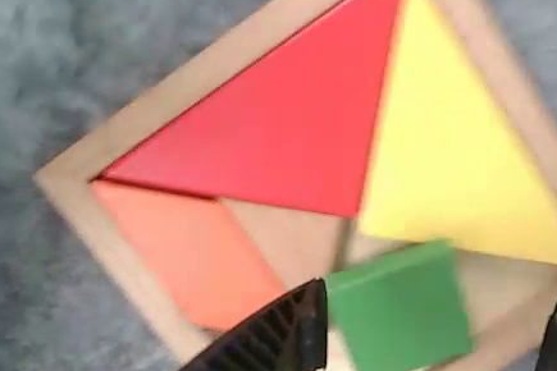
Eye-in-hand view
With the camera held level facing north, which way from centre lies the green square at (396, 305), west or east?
East
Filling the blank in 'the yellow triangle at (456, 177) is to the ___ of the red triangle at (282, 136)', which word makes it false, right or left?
Left
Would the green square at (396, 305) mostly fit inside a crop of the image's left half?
No
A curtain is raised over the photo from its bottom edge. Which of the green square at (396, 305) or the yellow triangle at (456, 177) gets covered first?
The green square
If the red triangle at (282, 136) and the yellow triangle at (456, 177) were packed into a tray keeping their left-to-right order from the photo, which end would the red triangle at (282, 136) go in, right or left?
Left
